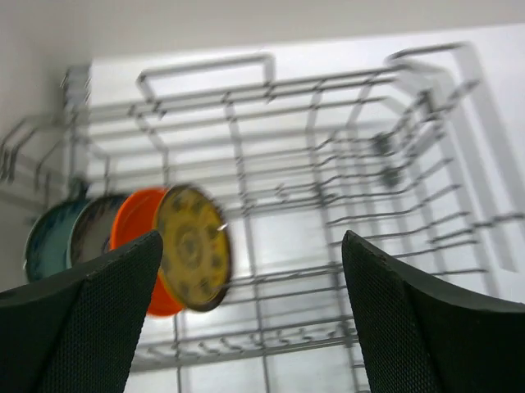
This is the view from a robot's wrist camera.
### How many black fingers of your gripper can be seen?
Two

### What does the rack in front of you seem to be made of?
Metal wire

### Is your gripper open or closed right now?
Open

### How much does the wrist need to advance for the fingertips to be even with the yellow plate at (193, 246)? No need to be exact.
12 cm.

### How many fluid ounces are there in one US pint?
There are 16 US fluid ounces in one US pint.

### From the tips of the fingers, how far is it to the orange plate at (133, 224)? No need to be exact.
25 cm.

